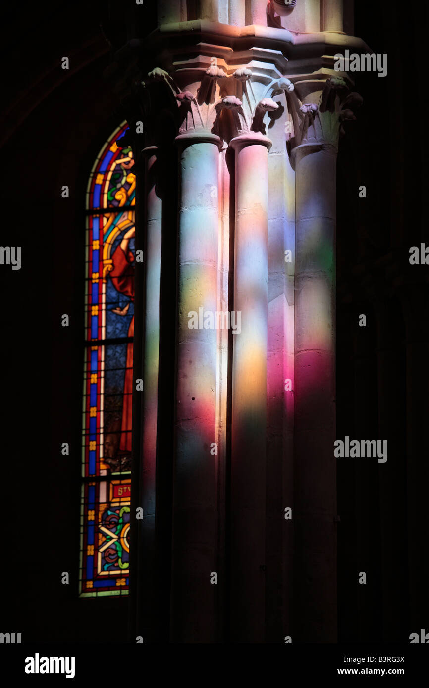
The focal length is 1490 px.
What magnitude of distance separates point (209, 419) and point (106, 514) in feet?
22.0

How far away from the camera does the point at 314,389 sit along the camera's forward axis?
820 cm

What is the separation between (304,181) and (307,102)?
18.9 inches

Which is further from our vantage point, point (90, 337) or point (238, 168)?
point (90, 337)

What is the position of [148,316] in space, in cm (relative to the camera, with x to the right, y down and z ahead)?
(-37, -16, 848)

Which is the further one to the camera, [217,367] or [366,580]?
[366,580]

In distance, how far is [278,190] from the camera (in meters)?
8.45

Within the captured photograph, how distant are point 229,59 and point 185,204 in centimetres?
88

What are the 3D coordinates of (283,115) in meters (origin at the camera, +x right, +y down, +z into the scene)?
(0.40, -1.32, 8.59)

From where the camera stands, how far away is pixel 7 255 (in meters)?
14.9

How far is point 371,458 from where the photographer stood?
11.8 m

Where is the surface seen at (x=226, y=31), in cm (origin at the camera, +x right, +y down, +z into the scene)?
(7, -175, 835)

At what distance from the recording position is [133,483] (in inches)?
332

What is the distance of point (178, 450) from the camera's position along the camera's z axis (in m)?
7.95

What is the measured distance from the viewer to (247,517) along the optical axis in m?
7.85

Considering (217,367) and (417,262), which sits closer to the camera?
(217,367)

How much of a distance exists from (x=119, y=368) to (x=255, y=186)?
6.91m

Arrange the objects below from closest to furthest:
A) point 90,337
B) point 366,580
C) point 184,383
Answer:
point 184,383 < point 366,580 < point 90,337

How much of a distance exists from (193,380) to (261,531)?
88cm

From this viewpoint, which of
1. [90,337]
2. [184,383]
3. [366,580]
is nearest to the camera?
[184,383]

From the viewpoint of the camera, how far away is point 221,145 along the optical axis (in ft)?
27.4

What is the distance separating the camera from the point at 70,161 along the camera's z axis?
50.1 feet

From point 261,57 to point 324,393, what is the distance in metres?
1.93
